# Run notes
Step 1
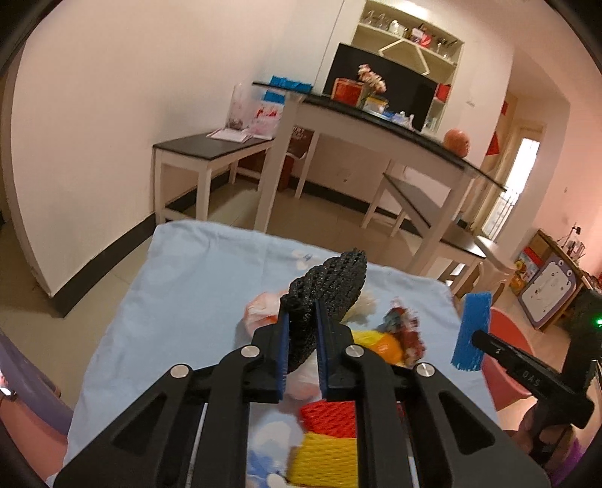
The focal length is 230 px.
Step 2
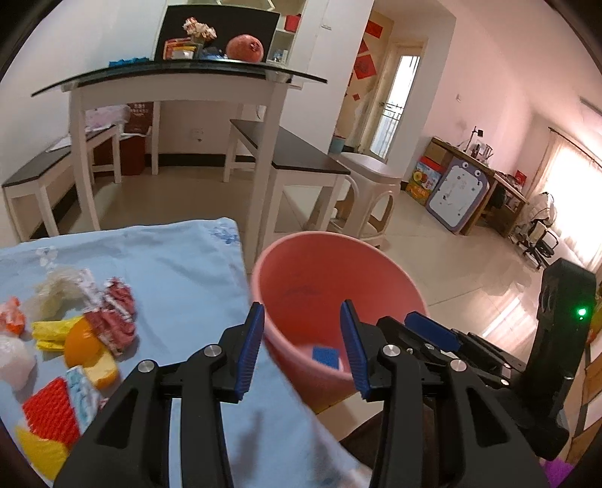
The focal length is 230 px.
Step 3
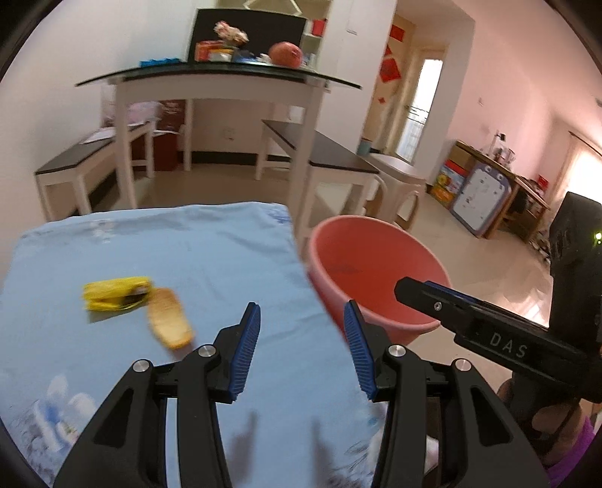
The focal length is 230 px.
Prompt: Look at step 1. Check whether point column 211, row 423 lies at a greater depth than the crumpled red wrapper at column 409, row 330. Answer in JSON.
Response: {"value": false}

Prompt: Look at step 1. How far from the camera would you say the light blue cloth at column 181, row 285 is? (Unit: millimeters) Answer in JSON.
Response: {"value_mm": 254}

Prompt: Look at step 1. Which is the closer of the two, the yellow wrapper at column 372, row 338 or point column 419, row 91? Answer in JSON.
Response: {"value": "yellow wrapper at column 372, row 338"}

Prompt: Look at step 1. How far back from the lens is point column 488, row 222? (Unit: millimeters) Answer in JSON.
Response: {"value_mm": 2591}

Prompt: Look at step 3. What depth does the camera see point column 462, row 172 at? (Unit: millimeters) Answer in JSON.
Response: {"value_mm": 1956}

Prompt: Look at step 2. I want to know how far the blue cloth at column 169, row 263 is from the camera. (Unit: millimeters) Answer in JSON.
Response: {"value_mm": 259}

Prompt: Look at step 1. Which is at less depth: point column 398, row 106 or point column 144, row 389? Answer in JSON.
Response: {"value": "point column 144, row 389"}

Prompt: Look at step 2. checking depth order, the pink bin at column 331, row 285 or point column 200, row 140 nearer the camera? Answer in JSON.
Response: {"value": "pink bin at column 331, row 285"}

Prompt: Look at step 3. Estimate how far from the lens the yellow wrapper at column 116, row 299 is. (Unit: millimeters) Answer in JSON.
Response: {"value_mm": 190}

